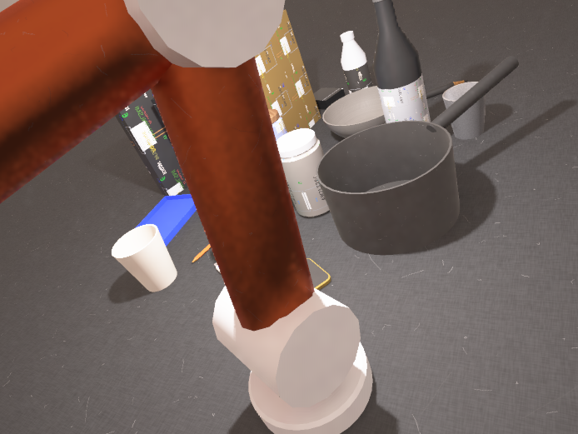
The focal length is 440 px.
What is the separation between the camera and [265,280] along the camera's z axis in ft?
1.244

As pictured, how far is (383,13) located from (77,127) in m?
0.582

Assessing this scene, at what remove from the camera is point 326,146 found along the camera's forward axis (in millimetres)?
1012

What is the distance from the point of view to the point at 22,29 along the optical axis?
236mm

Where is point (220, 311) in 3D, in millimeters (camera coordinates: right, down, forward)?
(-73, 101, 460)

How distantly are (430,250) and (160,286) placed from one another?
461 mm

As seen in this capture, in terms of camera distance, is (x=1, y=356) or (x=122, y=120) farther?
(x=122, y=120)

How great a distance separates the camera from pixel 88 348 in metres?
0.715

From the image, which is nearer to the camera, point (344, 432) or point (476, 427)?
point (476, 427)

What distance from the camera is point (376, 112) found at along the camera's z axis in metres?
1.031

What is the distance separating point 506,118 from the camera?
33.11 inches

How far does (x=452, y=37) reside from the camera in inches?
50.63

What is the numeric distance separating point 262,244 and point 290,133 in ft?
1.457

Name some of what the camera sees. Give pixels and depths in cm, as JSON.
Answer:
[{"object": "jar", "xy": [302, 171], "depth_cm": 73.9}, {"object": "box", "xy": [327, 97], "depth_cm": 118.2}, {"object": "bottle", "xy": [354, 64], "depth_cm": 102.5}]

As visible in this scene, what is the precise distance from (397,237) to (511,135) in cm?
33.6

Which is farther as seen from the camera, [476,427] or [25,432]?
[25,432]

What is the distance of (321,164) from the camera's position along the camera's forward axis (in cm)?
71.1

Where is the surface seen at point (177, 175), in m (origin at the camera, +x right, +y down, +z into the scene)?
(-0.275, -0.103, 1.077)
